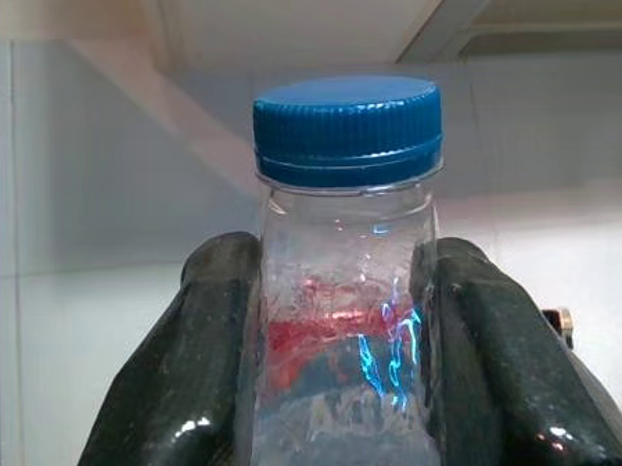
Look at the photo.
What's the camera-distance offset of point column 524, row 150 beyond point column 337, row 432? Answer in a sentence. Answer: My estimate is 0.686 meters.
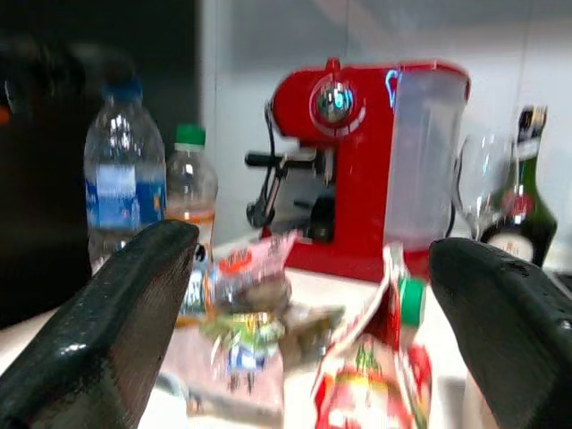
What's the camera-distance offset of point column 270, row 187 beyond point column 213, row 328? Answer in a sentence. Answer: My estimate is 0.291 meters.
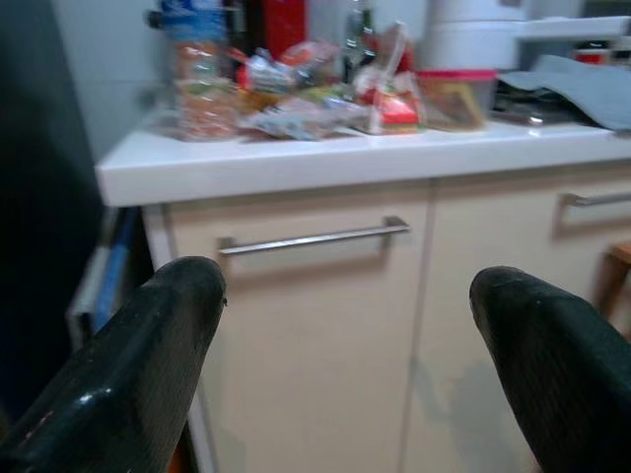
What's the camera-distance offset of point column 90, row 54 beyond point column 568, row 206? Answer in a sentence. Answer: My estimate is 0.332 meters.
